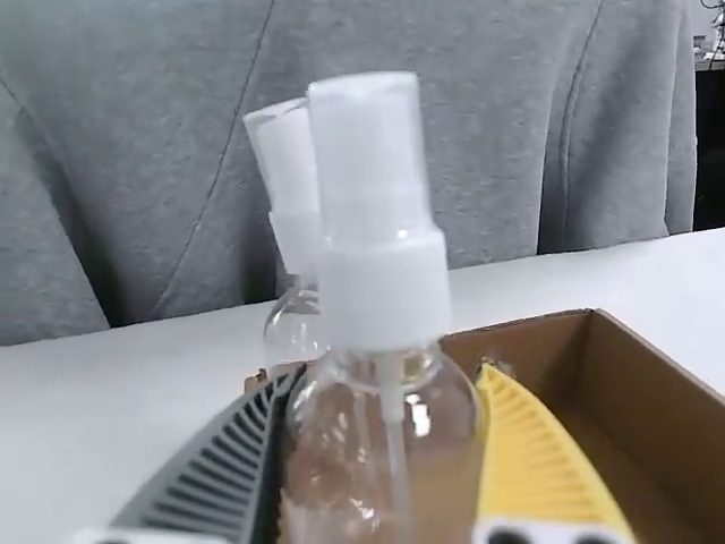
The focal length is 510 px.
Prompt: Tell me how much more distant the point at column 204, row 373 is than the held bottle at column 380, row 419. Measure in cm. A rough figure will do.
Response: 26cm

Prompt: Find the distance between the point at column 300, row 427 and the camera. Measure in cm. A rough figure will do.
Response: 11cm

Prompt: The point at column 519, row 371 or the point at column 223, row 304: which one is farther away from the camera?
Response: The point at column 223, row 304

